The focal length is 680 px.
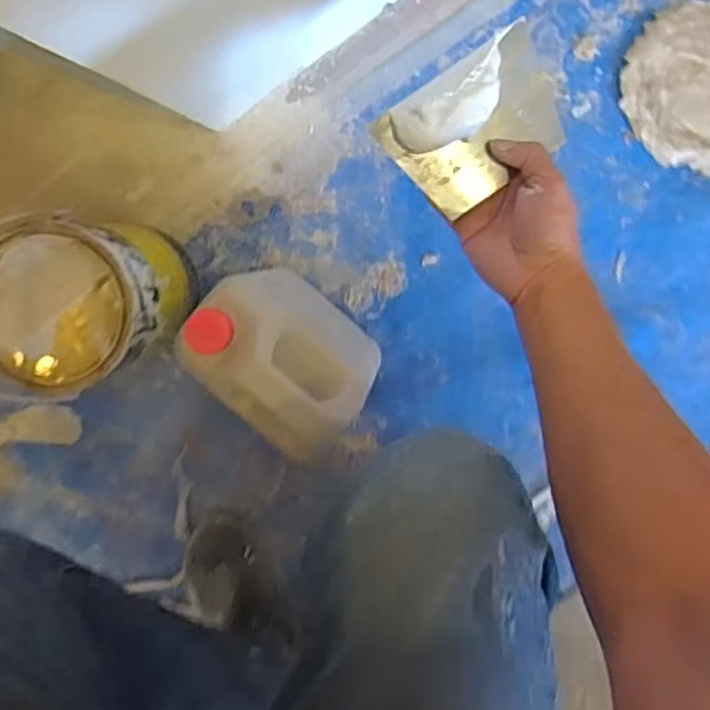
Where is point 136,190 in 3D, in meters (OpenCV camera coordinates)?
(-0.268, -0.203, 0.830)

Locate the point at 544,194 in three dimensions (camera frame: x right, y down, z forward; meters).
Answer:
(0.140, -0.119, 0.489)

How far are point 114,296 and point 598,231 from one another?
0.534m

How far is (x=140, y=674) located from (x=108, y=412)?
34.4 centimetres

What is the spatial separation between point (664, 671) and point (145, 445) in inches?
27.26

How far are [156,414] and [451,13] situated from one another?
1.966 ft

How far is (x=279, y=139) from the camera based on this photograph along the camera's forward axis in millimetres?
792

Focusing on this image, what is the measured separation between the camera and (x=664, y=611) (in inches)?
13.46

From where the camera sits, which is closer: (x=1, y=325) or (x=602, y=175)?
(x=1, y=325)

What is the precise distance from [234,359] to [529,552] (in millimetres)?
319

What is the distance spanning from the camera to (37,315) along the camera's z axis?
0.661 metres

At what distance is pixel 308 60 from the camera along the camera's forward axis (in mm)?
777

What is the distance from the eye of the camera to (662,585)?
349 millimetres

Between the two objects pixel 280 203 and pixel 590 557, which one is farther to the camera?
pixel 280 203

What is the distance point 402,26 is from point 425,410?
0.452 m

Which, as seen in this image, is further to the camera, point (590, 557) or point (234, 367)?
point (234, 367)

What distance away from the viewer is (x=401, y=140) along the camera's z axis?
504mm

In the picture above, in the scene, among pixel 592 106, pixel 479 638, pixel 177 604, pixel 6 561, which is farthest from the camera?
pixel 177 604

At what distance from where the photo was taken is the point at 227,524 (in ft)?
2.823

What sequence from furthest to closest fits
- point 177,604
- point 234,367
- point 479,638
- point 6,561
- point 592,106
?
point 177,604 > point 592,106 > point 234,367 > point 6,561 > point 479,638

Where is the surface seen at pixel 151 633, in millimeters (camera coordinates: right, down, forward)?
(-178, 243, 626)

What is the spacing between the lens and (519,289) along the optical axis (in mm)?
510

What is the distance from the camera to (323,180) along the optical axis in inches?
31.36
